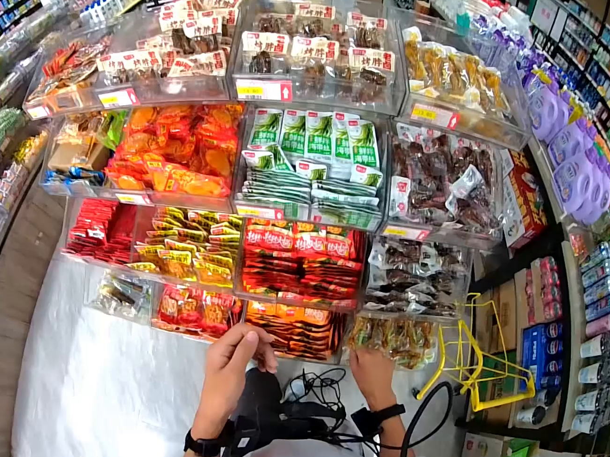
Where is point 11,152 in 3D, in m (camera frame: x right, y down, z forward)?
(-1.907, -0.558, 1.125)

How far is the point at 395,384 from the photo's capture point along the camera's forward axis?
1.398 metres

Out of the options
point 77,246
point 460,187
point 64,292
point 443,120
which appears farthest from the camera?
point 64,292

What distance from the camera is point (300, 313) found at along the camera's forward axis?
0.804 meters

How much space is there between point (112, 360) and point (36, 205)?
3.970 ft

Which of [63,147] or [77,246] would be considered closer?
[63,147]

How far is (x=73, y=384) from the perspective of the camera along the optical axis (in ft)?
3.917

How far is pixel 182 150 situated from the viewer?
54.8 centimetres

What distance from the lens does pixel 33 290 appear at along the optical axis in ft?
4.538

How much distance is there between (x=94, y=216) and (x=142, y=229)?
0.738 feet

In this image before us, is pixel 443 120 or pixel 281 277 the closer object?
pixel 443 120

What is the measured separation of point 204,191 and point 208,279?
26.3cm

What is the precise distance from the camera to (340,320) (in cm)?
81.2

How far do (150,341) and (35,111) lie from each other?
133.6 cm

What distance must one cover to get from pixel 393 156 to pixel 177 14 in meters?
0.554

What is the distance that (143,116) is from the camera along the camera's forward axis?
22.32 inches

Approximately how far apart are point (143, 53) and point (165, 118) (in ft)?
0.588

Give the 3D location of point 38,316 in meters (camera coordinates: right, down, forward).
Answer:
(-1.899, 0.649, 1.360)

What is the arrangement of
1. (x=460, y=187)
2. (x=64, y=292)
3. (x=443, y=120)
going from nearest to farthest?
1. (x=443, y=120)
2. (x=460, y=187)
3. (x=64, y=292)

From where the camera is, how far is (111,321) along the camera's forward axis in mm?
1407

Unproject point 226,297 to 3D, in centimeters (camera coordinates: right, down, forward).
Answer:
(-23.2, 21.0, 83.3)

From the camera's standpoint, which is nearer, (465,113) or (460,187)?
(465,113)

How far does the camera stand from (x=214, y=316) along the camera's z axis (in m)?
0.807
